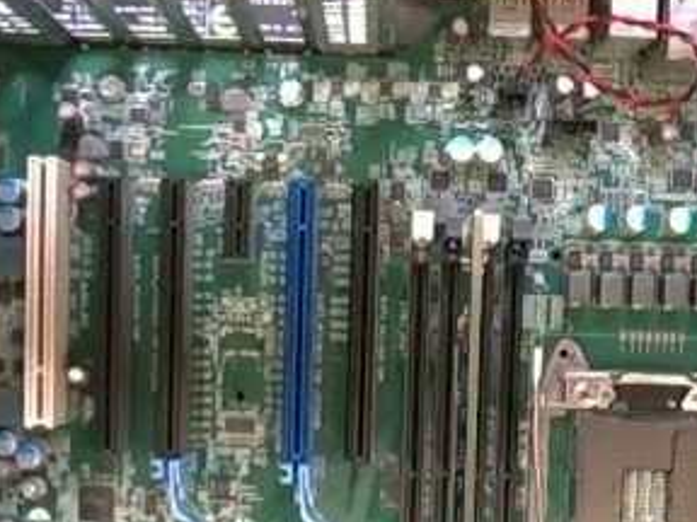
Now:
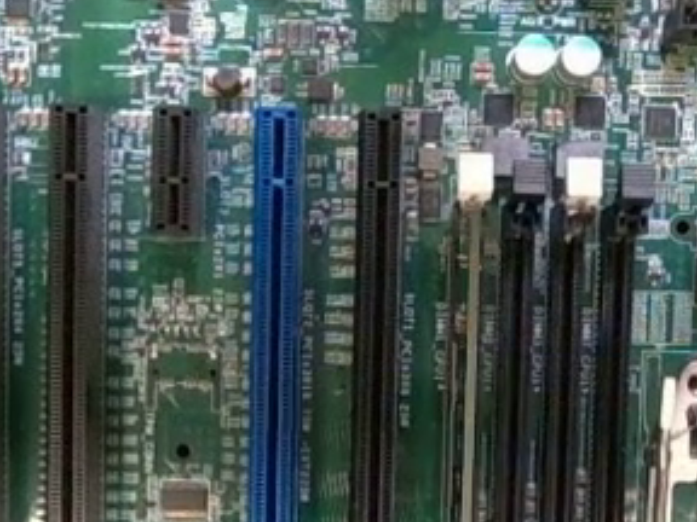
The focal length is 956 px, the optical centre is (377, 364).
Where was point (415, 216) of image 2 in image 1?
[387, 247]
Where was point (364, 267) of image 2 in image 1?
[355, 279]
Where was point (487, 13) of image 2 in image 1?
[433, 120]
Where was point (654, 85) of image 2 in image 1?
[538, 165]
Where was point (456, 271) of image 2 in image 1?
[413, 283]
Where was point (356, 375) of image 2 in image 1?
[350, 348]
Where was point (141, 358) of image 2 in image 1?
[214, 336]
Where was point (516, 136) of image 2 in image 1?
[451, 198]
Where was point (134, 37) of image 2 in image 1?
[211, 134]
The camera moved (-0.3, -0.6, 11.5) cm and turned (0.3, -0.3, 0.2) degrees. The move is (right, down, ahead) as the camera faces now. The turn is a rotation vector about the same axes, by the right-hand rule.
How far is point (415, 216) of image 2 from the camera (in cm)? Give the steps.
Same point in image 1: (387, 247)
Lens distortion: small
With the camera's turn undone = (387, 247) rotated by (-0.3, 0.3, -0.2) degrees = (392, 252)
Parallax in y = 252 - 216 = 36 px
Pixels from centre = 252 - 364 = -112 px
Depth = (focal length · move down - pixels from centre · move ahead) / parallax = (956 · (-0.6) - (-112) · 11.5) / 36 = (-573.6 - (-1288)) / 36 = 714.4 / 36 = 19.8 cm
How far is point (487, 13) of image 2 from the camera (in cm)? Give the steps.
Same point in image 1: (433, 120)
Lens distortion: small
With the camera's turn undone = (433, 120) rotated by (-0.3, 0.3, -0.2) degrees = (437, 125)
Parallax in y = 125 - 13 = 112 px
Pixels from centre = 125 - 364 = -239 px
Depth = (focal length · move down - pixels from centre · move ahead) / parallax = (956 · (-0.6) - (-239) · 11.5) / 112 = (-573.6 - (-2748.5)) / 112 = 2174.9 / 112 = 19.4 cm
